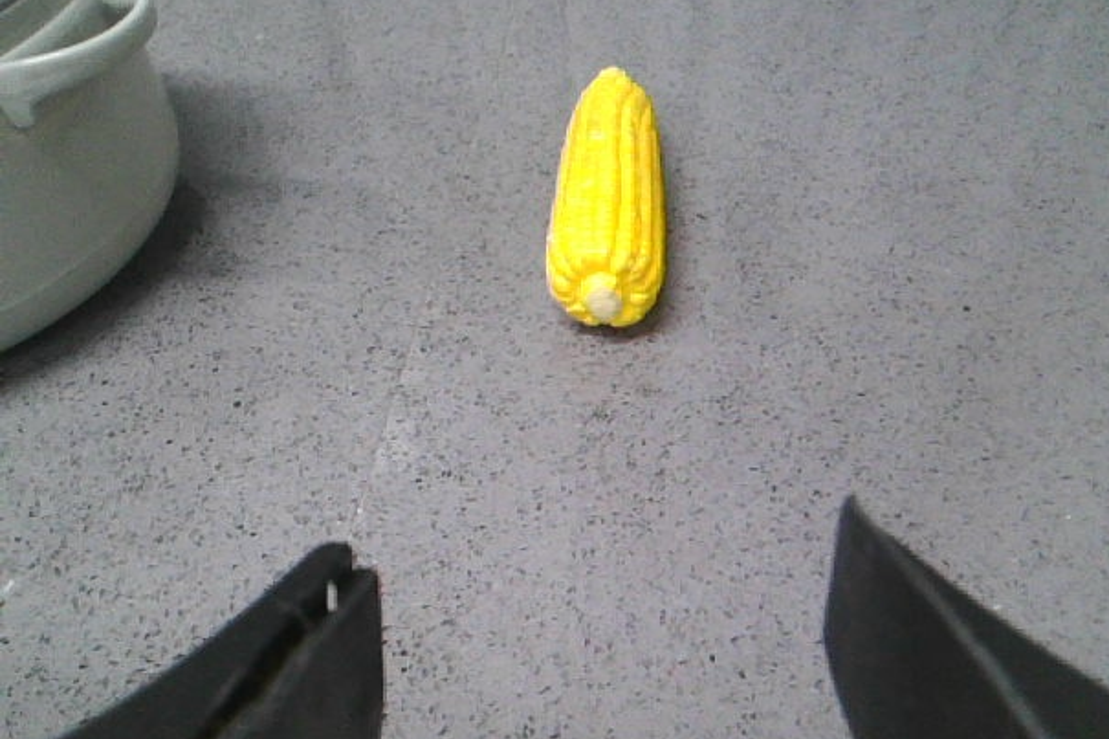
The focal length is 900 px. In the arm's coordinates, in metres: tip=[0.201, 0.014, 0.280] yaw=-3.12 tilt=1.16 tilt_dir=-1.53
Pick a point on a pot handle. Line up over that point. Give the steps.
Pot handle: at (65, 44)
Where the gripper would land: below the picture
Error right in the picture ≈ -0.194 m
Error up in the picture ≈ 0.254 m
Picture right, in the arm's axes = (cos(yaw), sin(yaw)) = (cos(-3.12), sin(-3.12)) = (-1.000, -0.022)
Picture up, in the arm's axes = (-sin(yaw), cos(yaw)) = (0.022, -1.000)
Move = error right · picture right + error up · picture up = -0.194 · (-1.000, -0.022) + 0.254 · (0.022, -1.000) = (0.200, -0.250) m
Goal = tip + move = (0.201, 0.014) + (0.200, -0.250) = (0.401, -0.236) m
Distance to move = √(0.200² + (-0.250)²) = 0.320 m
Lined up before the move (within 0.02 m)? 0.320 ≥ 0.02, so no
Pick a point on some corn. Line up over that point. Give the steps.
Corn: at (609, 200)
Where the gripper would land: below the picture
Error right in the picture ≈ 0.001 m
Error up in the picture ≈ 0.250 m
Picture right, in the arm's axes = (cos(yaw), sin(yaw)) = (cos(-3.12), sin(-3.12)) = (-1.000, -0.022)
Picture up, in the arm's axes = (-sin(yaw), cos(yaw)) = (0.022, -1.000)
Move = error right · picture right + error up · picture up = 0.001 · (-1.000, -0.022) + 0.250 · (0.022, -1.000) = (0.004, -0.250) m
Goal = tip + move = (0.201, 0.014) + (0.004, -0.250) = (0.205, -0.236) m
Distance to move = √(0.004² + (-0.250)²) = 0.250 m
Lined up before the move (within 0.02 m)? 0.250 ≥ 0.02, so no
